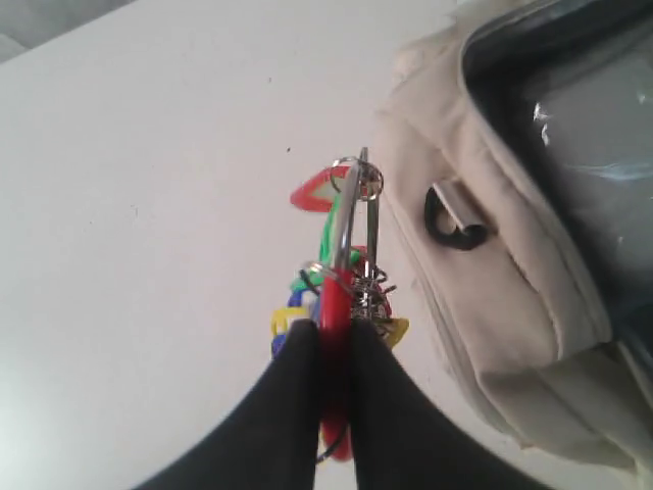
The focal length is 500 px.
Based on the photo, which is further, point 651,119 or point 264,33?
point 264,33

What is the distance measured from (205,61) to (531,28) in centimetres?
37.3

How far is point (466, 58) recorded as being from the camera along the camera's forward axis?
1.171 feet

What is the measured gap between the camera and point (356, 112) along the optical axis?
514mm

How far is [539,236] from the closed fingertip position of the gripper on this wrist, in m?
0.217

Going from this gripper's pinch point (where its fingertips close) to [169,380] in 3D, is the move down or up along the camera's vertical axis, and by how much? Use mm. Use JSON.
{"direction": "down", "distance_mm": 123}

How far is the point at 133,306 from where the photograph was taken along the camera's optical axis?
1.740 ft

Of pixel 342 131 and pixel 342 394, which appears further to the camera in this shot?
pixel 342 131

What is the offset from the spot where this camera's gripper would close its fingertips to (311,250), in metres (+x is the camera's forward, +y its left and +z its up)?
(0.368, 0.014, 0.004)

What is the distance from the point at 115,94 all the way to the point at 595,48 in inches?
20.32

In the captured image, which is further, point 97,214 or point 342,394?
point 97,214

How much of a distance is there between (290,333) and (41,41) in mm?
781

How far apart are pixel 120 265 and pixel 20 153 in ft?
0.750

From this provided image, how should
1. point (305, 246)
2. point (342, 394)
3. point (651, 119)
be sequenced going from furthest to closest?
point (305, 246) → point (651, 119) → point (342, 394)

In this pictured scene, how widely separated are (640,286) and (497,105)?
158 mm

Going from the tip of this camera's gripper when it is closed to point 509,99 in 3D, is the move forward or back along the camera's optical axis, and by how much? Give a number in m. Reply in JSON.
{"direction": "forward", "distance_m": 0.265}

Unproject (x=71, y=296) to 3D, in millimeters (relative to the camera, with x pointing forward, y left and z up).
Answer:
(557, 278, -82)

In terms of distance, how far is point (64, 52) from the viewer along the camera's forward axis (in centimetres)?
66.2

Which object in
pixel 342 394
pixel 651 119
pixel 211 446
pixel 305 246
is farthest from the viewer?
pixel 305 246

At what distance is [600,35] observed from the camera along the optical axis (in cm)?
37.0

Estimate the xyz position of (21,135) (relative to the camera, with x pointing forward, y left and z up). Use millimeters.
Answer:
(648, 386, 111)

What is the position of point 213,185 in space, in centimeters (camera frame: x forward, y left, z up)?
(54.2, 12.0, 4.0)

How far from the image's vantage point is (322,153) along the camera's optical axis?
0.513 meters

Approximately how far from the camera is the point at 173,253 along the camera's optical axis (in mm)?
533

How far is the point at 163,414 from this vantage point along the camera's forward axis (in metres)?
0.487

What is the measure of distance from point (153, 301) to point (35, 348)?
0.150 m

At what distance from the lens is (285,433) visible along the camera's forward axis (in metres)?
0.072
